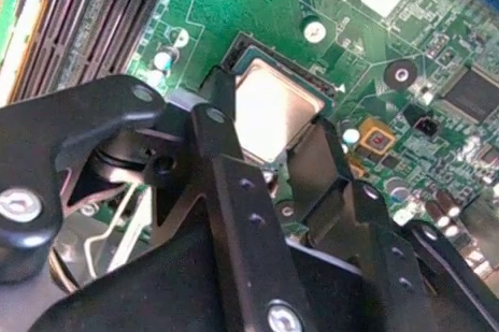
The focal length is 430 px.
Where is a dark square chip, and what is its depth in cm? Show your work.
Pixel: (473, 95)
Edge pixels: (462, 114), (488, 78)
Size in the image = √((488 - 462)² + (114 - 78)²) = 44 px
True size ≈ 1.6 cm
Distance = focal length · true size / size in the image = 430 · 1.6 / 44 = 15.6 cm
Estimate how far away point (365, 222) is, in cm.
10.7
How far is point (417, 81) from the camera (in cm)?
15.8
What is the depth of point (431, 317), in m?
0.083
